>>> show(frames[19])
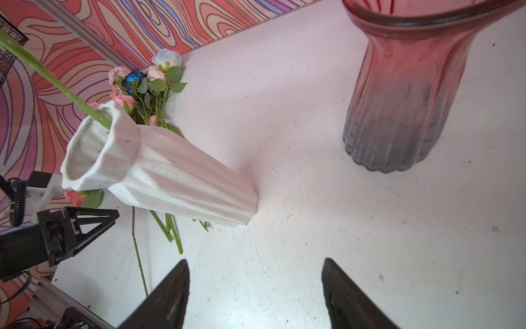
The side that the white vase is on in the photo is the left.
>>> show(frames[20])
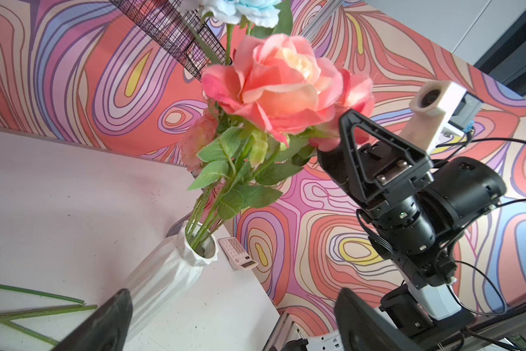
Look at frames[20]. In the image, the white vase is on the left.
